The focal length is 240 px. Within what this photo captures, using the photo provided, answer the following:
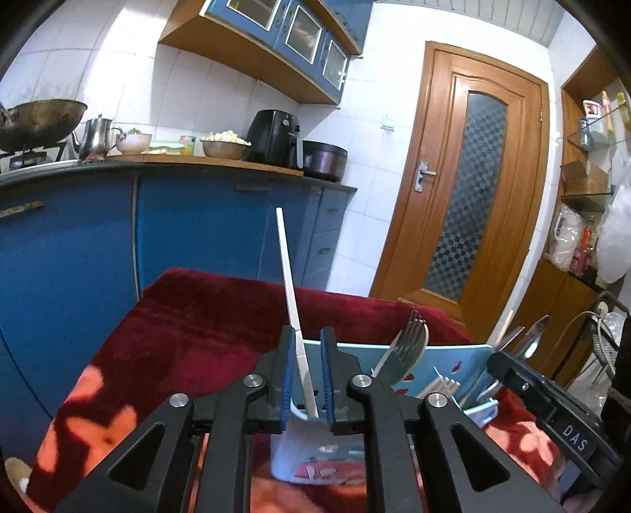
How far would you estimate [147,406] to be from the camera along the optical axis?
16.3 centimetres

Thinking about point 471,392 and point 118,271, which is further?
point 118,271

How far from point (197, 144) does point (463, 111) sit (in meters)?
1.444

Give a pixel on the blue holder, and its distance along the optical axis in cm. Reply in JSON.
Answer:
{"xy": [454, 357], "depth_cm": 17.2}

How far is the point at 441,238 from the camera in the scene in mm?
1252

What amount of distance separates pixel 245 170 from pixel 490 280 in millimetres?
1383

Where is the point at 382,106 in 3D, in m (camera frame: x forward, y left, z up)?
(1.187, -0.439, 0.993)

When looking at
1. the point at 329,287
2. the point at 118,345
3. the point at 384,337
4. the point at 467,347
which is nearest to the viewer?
the point at 467,347

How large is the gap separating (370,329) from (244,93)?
1.285 m

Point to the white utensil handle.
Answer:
(290, 284)

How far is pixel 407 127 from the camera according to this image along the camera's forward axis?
1.164 metres

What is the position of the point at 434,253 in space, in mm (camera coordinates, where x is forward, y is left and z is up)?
(1290, -723, 96)

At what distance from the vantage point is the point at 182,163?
43.1cm

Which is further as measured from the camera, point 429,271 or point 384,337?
point 429,271

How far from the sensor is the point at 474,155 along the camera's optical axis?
103.1 cm

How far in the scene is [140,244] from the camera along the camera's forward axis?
1.429 ft

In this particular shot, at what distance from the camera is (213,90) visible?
850 millimetres

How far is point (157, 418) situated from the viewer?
0.178 feet
